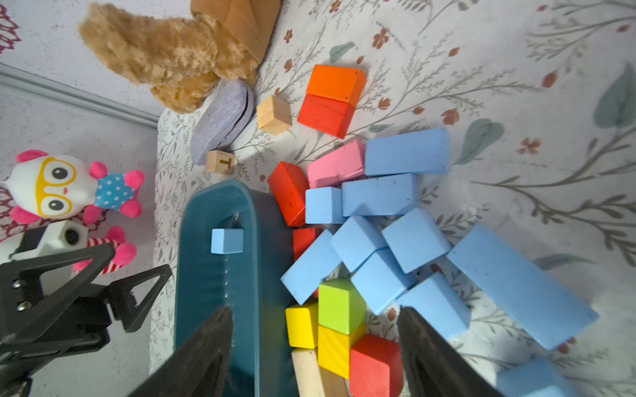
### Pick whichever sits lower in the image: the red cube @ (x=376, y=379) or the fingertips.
The red cube @ (x=376, y=379).

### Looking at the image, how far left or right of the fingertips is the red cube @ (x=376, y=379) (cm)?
Right 4.1 cm.

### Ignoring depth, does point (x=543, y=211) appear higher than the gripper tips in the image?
Yes.

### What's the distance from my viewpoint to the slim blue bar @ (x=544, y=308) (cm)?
Approx. 11.7 cm.

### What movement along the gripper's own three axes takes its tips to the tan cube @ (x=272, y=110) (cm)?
Left 5.1 cm, up 5.4 cm, forward 20.3 cm.

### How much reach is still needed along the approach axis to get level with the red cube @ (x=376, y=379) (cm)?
Approx. 2.1 cm.

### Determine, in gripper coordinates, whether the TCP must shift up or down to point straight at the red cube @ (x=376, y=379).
Down.

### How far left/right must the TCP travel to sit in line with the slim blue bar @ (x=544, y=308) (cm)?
Right 12.0 cm.

